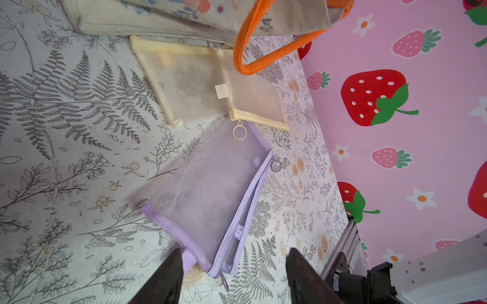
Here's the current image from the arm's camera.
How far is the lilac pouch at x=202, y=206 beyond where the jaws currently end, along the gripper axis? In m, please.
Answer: approx. 0.116 m
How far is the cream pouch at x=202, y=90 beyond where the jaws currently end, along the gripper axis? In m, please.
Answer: approx. 0.234 m
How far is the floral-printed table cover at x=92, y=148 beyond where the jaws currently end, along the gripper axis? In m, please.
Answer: approx. 0.090 m
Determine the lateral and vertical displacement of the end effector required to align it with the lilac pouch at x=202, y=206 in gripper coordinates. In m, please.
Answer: left: 0.049 m and down: 0.072 m
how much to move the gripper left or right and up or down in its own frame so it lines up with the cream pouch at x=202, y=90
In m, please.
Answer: left: 0.059 m and up: 0.054 m
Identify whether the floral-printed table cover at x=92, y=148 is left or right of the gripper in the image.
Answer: left
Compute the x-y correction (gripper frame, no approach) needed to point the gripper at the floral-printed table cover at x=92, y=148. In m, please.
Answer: left: 0.143 m and up: 0.021 m
